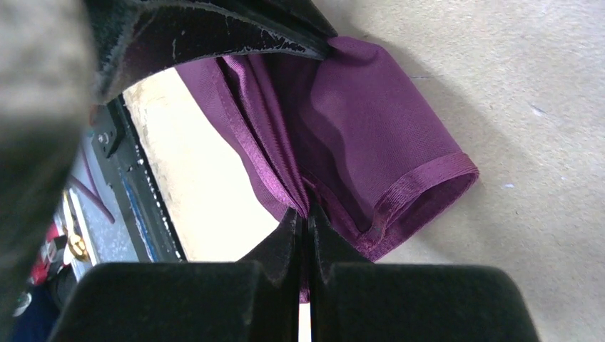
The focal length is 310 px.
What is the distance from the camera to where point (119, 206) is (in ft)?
1.326

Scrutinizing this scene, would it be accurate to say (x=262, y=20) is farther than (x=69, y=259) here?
No

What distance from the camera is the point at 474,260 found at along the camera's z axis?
13.0 cm

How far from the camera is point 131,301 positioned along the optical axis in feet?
0.103

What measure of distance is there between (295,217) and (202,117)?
160 millimetres

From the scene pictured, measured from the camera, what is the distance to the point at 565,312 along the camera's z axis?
11.2 cm

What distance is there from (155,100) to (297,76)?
0.200 m

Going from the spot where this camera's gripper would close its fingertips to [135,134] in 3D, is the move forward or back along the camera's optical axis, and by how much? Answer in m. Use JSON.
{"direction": "forward", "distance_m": 0.190}

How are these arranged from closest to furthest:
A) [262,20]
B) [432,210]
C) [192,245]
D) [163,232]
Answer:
[262,20]
[432,210]
[192,245]
[163,232]

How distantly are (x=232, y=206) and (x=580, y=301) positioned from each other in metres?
0.207

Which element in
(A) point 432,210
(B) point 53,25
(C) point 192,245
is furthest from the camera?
(C) point 192,245

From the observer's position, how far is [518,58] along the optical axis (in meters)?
0.106

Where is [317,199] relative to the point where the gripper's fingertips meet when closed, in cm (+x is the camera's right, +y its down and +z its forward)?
(0.6, -0.5, -0.9)

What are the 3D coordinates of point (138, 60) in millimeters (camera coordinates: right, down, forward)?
(-35, -24, 64)

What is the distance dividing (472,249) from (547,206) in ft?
0.107

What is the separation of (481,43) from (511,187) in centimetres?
5.4

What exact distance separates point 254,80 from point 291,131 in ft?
0.093

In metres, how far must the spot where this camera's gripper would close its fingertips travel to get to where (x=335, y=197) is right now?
0.016

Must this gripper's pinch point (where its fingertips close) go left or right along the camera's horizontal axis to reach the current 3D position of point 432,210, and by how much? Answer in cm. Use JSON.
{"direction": "right", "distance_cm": 5.3}

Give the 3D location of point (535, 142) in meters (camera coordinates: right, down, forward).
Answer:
(0.080, -0.012, 0.108)

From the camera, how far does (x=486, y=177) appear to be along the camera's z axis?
120mm

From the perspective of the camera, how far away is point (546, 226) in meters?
0.111

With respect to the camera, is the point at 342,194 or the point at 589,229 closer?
the point at 589,229

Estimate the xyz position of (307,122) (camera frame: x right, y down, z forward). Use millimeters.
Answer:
(0, -25, 146)

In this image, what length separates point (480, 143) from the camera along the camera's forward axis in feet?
0.392

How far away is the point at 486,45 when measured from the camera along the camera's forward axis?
0.365ft

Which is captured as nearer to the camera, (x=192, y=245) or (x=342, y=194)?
(x=342, y=194)
